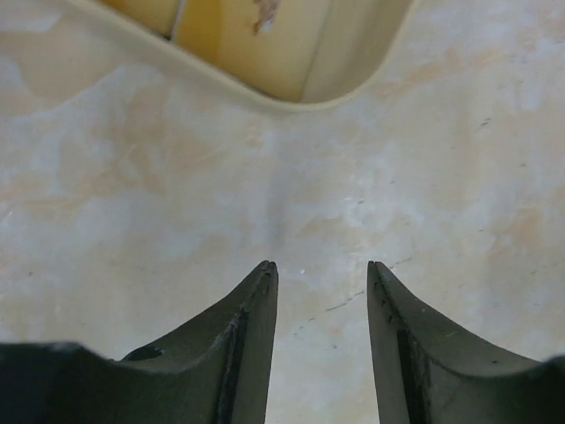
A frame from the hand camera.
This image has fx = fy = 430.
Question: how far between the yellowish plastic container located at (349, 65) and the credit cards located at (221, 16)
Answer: Close to 5.8 cm.

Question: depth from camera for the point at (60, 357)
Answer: It's roughly 3.4 cm from the lens.

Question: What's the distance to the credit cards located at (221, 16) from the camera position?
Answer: That's 16.5 cm.

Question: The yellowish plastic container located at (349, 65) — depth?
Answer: I'd estimate 18.7 cm.

